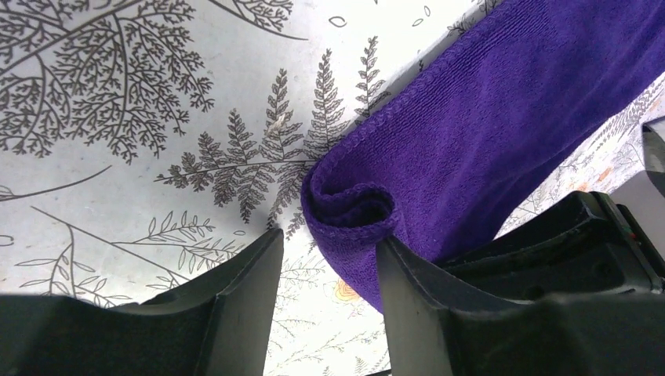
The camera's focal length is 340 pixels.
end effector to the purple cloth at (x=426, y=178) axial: 3 centimeters
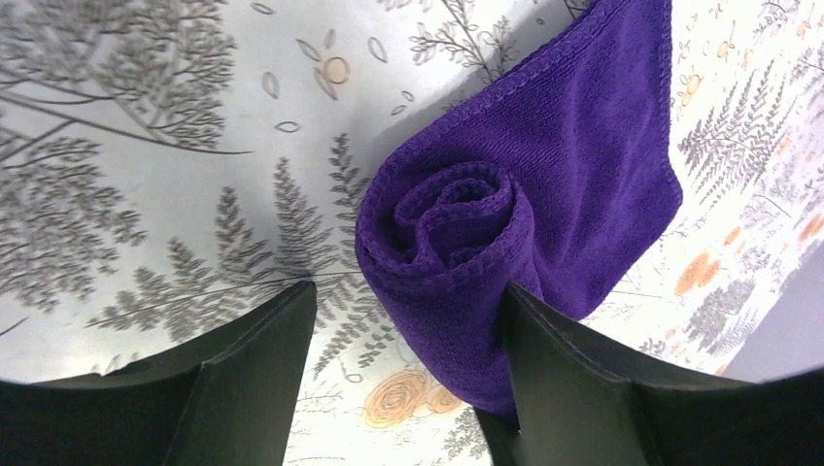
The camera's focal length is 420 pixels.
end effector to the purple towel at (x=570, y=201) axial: 5 centimeters
